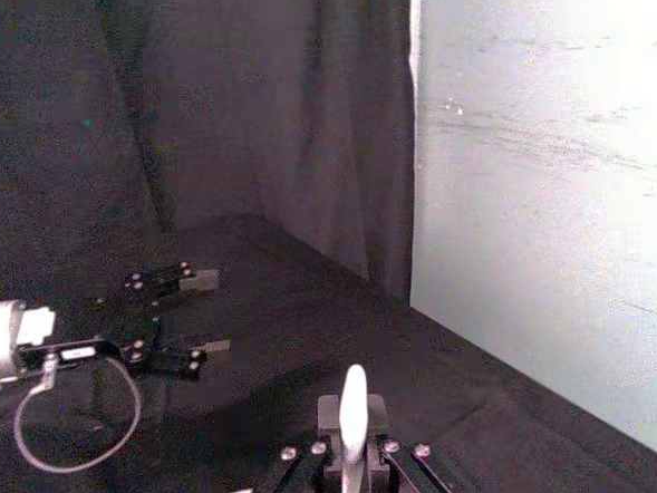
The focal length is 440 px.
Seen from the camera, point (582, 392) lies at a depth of 74 centimetres.
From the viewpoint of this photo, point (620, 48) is 55 centimetres away.
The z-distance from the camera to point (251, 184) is 86 centimetres.
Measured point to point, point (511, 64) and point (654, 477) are 56 centimetres apart.
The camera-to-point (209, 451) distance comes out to 38 centimetres.
